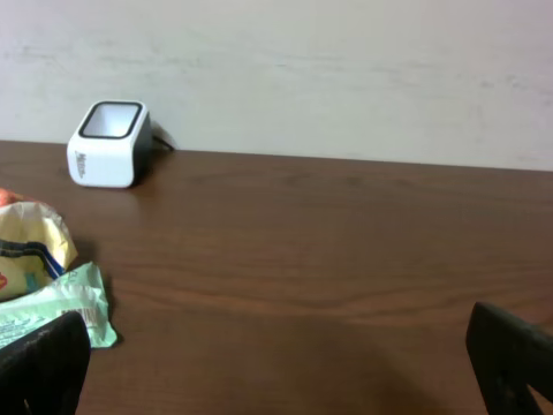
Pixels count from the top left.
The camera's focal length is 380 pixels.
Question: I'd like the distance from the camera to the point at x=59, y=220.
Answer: 33.1 cm.

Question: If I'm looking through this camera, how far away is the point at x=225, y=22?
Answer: 51.3 cm.

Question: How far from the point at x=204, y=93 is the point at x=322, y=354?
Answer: 42.4 cm.

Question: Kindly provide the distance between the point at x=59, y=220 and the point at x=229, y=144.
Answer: 31.8 cm.

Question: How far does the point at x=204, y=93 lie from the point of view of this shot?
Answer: 56.4 cm.

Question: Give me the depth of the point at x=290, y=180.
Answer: 53.3 cm.

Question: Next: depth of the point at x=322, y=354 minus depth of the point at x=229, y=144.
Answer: -31.9 cm.

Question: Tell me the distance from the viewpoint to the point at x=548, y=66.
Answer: 51.4 cm.

